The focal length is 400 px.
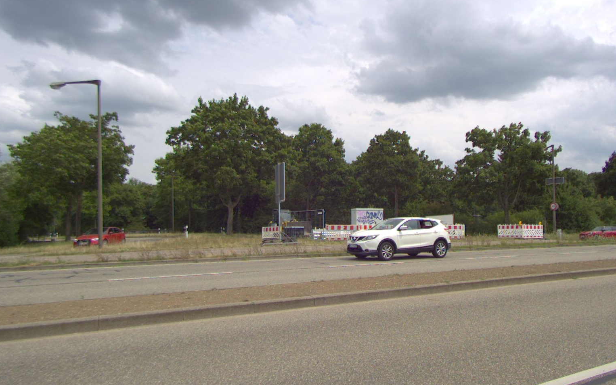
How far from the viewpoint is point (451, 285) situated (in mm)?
7610

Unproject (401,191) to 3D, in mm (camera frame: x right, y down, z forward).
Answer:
(13548, -159, 57023)

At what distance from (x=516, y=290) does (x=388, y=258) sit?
6129 millimetres

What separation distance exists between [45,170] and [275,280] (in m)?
29.0

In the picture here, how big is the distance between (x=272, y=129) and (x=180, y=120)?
926cm

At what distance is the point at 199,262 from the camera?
13.0 m

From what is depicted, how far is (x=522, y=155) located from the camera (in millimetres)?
40297

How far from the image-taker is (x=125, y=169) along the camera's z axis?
5164 cm

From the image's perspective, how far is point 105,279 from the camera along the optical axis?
8.95 meters

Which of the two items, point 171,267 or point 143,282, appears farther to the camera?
point 171,267

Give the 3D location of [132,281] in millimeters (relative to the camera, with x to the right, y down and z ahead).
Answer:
(-3823, 1867, 8727)

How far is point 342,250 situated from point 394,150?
32.0m

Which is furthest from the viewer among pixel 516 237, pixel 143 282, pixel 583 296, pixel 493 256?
pixel 516 237

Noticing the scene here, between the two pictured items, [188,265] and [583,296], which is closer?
[583,296]

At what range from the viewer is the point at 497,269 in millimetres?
9147

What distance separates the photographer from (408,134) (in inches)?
1826

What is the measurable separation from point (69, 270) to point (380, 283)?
847 centimetres

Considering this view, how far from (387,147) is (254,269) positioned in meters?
35.3

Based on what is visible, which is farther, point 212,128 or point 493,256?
point 212,128

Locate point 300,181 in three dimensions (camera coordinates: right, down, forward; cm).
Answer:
(-116, -150, 5927)

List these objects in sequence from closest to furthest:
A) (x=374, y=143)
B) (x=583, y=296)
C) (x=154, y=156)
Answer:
(x=583, y=296) < (x=374, y=143) < (x=154, y=156)

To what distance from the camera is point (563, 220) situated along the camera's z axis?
1826 inches

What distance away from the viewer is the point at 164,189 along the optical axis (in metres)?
65.2
